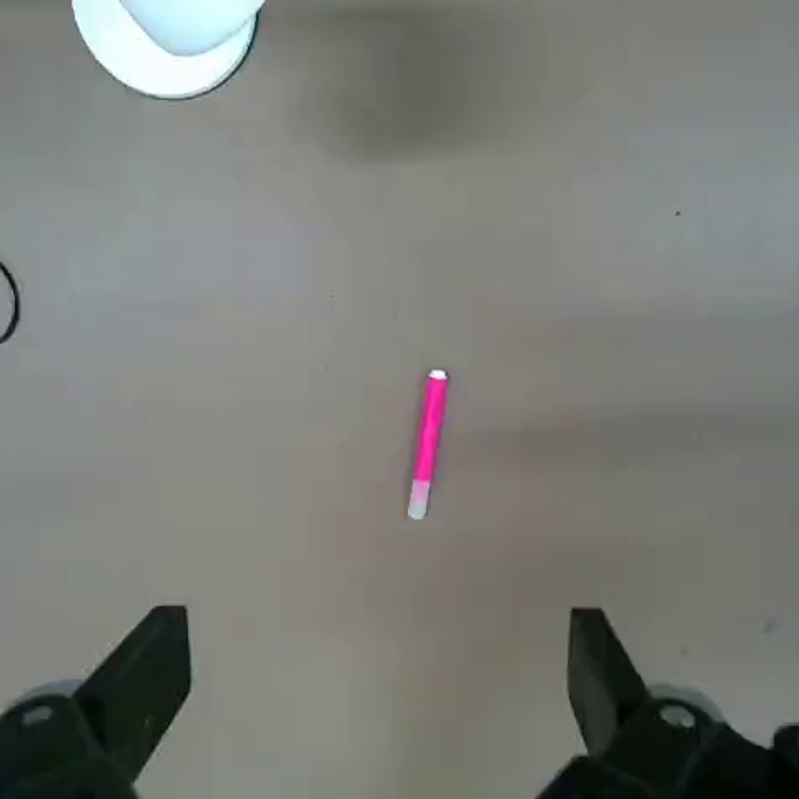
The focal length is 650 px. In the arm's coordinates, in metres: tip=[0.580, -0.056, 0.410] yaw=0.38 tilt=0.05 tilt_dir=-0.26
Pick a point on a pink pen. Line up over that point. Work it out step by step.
Pink pen: at (435, 406)
Where the gripper would land: (397, 393)
Error right in the picture ≈ 0.032 m
Error up in the picture ≈ -0.011 m
Picture right, in the arm's axes = (cos(yaw), sin(yaw)) = (cos(0.38), sin(0.38)) = (0.929, 0.371)
Picture up, in the arm's axes = (-sin(yaw), cos(yaw)) = (-0.371, 0.929)
Move = error right * picture right + error up * picture up = 0.032 * (0.929, 0.371) + (-0.011) * (-0.371, 0.929) = (0.034, 0.002) m
New position = tip + move = (0.580, -0.056) + (0.034, 0.002) = (0.614, -0.054) m
Distance to move = sqrt(0.034^2 + 0.002^2) = 0.034 m
Lined up before the move (within 0.02 m)? 0.034 >= 0.02, so no
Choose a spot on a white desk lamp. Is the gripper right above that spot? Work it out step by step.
White desk lamp: at (168, 49)
Where the gripper would land: (397, 393)
Error right in the picture ≈ -0.096 m
Error up in the picture ≈ 0.187 m
Picture right, in the arm's axes = (cos(yaw), sin(yaw)) = (cos(0.38), sin(0.38)) = (0.929, 0.371)
Picture up, in the arm's axes = (-sin(yaw), cos(yaw)) = (-0.371, 0.929)
Move = error right * picture right + error up * picture up = -0.096 * (0.929, 0.371) + 0.187 * (-0.371, 0.929) = (-0.159, 0.138) m
New position = tip + move = (0.580, -0.056) + (-0.159, 0.138) = (0.421, 0.082) m
Distance to move = sqrt((-0.159)^2 + 0.138^2) = 0.211 m
Lined up (within 0.02 m)? 0.211 >= 0.02, so no
